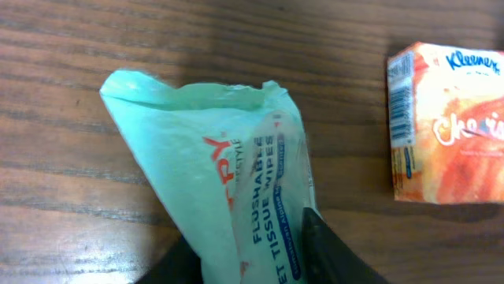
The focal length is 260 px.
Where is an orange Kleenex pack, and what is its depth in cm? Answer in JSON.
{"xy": [449, 125], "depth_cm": 11.0}
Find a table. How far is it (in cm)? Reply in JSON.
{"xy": [235, 47], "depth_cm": 12.1}
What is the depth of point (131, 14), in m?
0.112
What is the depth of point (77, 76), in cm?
10.4
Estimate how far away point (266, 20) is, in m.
0.126
